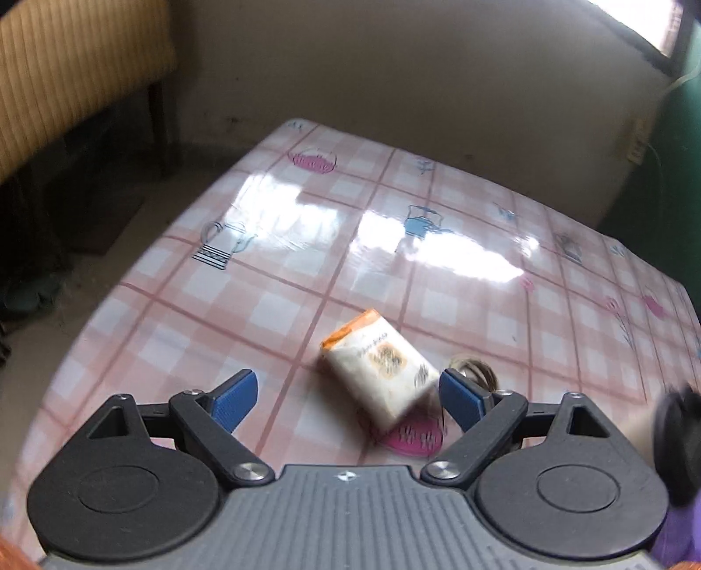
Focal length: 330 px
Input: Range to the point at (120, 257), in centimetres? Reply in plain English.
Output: From where the picture was taken, the point at (120, 257) is about 75.0 cm away.
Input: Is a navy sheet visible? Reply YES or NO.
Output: NO
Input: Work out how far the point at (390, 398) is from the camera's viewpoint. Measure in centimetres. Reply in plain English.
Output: In this image, the depth of the point at (390, 398) is roughly 19.9 cm.
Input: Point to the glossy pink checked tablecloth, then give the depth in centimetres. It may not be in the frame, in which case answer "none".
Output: (272, 263), 27.7 cm
